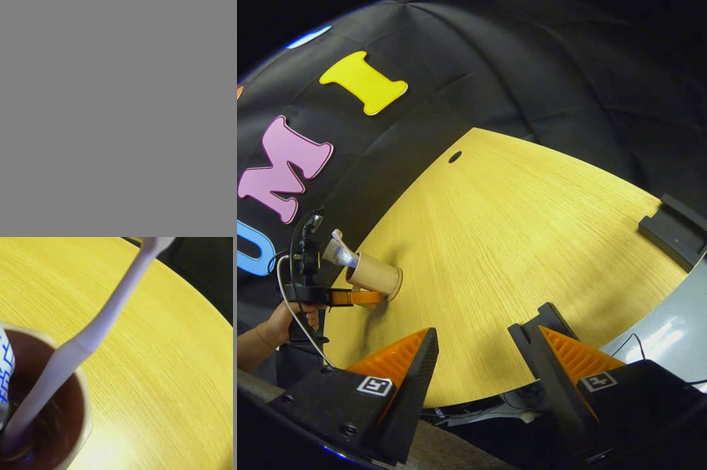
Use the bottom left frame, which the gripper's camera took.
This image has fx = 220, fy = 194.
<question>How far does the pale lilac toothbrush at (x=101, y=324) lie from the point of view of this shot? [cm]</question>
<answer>8.1 cm.</answer>
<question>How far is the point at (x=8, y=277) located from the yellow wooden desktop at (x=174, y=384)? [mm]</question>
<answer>258 mm.</answer>
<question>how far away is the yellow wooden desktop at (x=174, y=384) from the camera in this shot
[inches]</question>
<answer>10.3 in.</answer>
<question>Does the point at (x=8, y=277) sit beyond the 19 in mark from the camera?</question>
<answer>No.</answer>
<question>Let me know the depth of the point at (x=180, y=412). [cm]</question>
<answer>24.9 cm.</answer>
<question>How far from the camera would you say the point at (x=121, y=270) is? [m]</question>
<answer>0.341 m.</answer>
